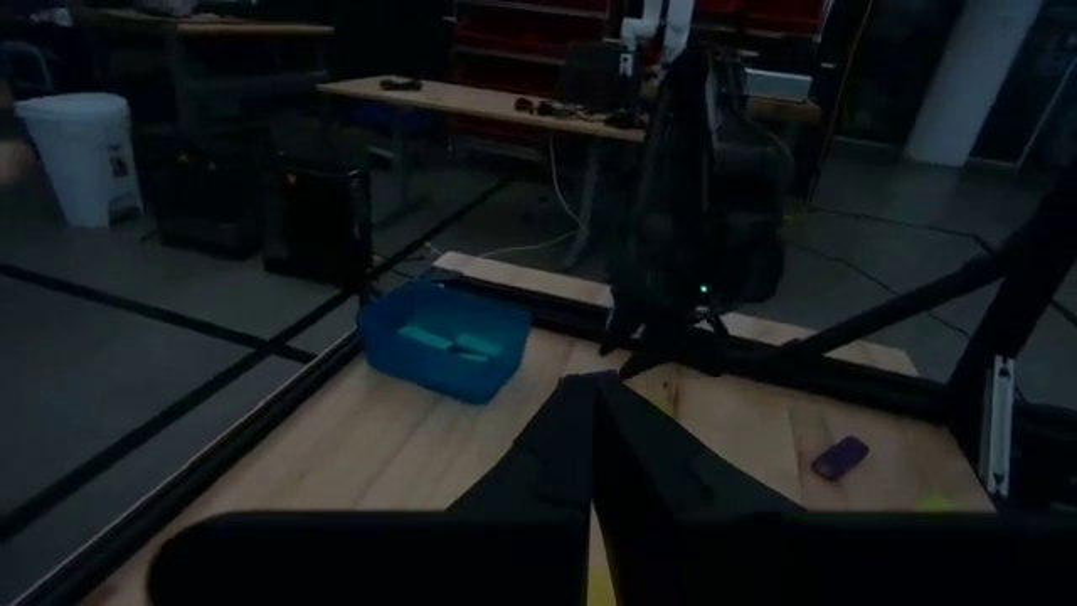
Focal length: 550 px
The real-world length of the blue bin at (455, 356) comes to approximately twenty centimetres.
